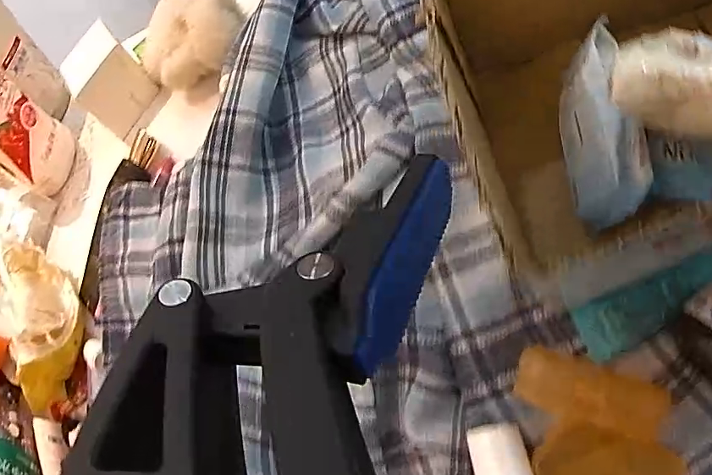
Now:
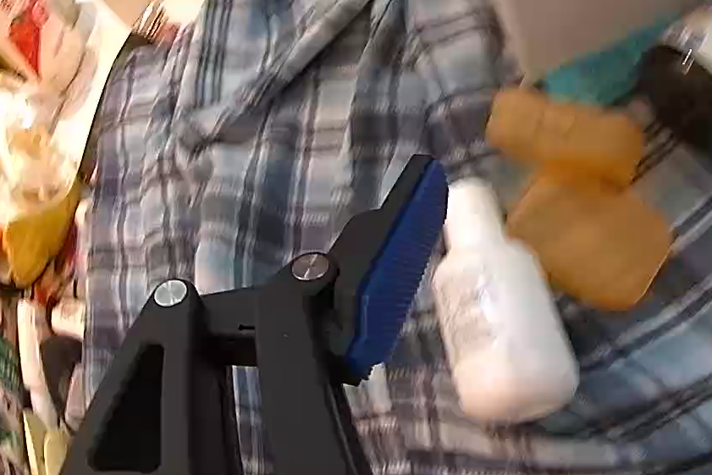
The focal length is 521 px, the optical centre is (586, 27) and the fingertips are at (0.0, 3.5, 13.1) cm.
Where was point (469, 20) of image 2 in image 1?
[488, 238]
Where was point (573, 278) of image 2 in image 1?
out of view
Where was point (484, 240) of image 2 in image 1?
out of view
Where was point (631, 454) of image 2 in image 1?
out of view
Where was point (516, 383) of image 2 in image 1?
out of view
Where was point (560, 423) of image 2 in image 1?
out of view
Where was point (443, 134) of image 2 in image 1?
[466, 367]
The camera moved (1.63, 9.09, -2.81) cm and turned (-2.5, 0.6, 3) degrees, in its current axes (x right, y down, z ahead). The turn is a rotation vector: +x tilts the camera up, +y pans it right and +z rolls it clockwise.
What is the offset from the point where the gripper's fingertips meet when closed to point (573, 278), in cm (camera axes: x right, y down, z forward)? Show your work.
In image 1: out of view, so can't triangulate
Depth ≈ 17.5 cm
Right of the camera ≈ -0.5 cm
Down from the camera ≈ 9.2 cm
Offset = (right, down, depth) - fingertips = (-0.5, 9.2, 17.5) - (0.0, 3.5, 13.1) = (-0.5, 5.7, 4.4) cm
If I closed now, would that point be between the fingertips? no
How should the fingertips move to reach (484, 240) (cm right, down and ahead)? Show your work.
In image 1: out of view, so can't triangulate
Depth ≈ 16.7 cm
Right of the camera ≈ -3.5 cm
Down from the camera ≈ 7.4 cm
Offset = (right, down, depth) - fingertips = (-3.5, 7.4, 16.7) - (0.0, 3.5, 13.1) = (-3.5, 3.9, 3.6) cm
If I closed now, would that point be between the fingertips? no
